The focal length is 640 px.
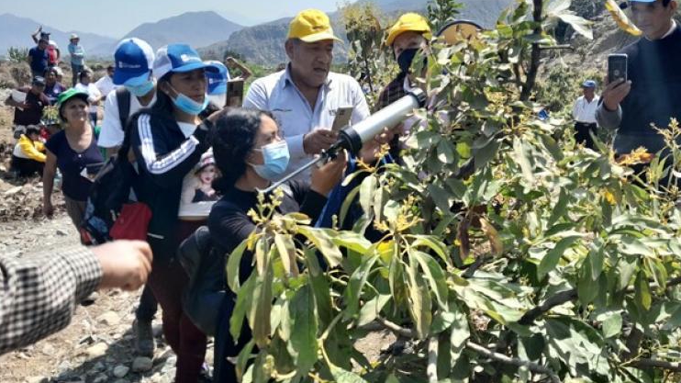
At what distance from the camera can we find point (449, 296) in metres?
1.56

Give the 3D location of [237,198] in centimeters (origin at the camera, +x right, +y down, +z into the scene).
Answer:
(-38, 3, 239)

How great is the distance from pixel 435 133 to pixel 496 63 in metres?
0.26

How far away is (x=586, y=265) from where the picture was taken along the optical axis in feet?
4.94

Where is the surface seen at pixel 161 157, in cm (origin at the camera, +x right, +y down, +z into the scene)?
(-78, -15, 281)

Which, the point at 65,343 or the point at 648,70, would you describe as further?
the point at 65,343

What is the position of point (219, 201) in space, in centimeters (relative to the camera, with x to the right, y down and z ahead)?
(-45, 4, 239)

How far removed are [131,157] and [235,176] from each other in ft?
2.54

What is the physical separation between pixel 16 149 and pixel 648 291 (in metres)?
8.65

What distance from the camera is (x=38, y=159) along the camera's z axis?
8532 millimetres

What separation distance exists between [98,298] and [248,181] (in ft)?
9.23

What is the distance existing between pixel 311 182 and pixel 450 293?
933 millimetres

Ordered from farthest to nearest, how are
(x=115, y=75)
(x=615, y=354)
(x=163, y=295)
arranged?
(x=115, y=75) > (x=163, y=295) > (x=615, y=354)

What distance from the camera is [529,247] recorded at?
177cm

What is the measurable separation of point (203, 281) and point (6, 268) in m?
1.08

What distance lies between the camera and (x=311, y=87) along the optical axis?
3.20m

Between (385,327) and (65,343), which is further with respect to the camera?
(65,343)

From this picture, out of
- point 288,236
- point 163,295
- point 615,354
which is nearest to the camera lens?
point 288,236

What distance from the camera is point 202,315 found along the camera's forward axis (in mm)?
2412

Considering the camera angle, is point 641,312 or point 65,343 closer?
point 641,312

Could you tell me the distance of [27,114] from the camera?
941 centimetres

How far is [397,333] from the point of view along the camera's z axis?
5.60 ft

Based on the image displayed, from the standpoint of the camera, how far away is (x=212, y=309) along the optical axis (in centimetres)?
237
